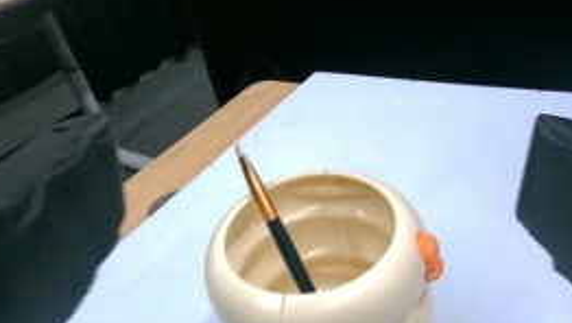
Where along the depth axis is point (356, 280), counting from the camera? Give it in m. 0.185
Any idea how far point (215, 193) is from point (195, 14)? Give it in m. 1.106
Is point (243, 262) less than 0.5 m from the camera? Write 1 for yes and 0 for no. 1
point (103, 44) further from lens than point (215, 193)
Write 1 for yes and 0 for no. 1
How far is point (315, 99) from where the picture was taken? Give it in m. 0.536
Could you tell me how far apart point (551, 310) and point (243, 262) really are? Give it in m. 0.176
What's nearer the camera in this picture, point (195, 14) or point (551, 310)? point (551, 310)
